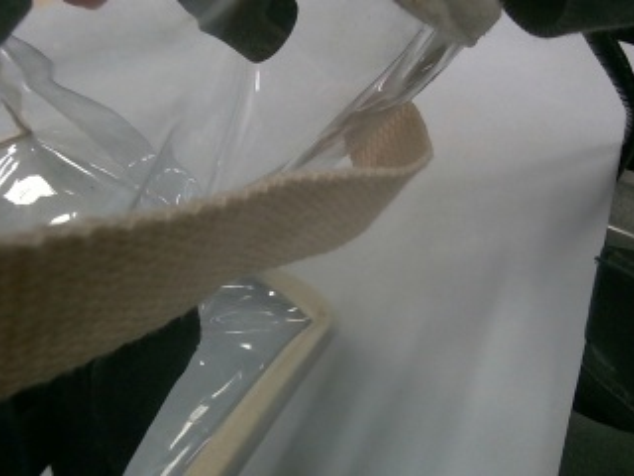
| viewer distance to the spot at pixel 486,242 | 240 millimeters. |
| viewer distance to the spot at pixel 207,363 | 174 millimeters. |
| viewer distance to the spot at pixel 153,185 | 253 millimeters. |
